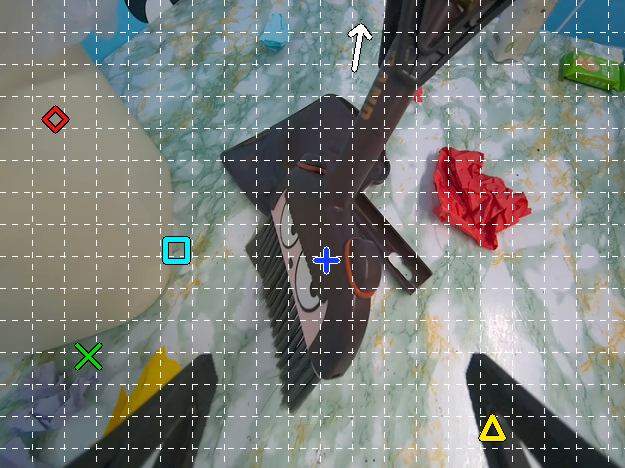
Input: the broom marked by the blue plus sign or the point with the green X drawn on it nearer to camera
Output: The broom marked by the blue plus sign.
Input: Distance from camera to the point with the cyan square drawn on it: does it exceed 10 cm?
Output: Yep.
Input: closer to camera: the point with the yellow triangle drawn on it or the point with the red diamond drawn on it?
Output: The point with the yellow triangle drawn on it.
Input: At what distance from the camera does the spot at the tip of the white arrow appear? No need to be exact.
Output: 40 cm.
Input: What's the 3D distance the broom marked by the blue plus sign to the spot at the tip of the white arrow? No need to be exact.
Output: 42 cm.
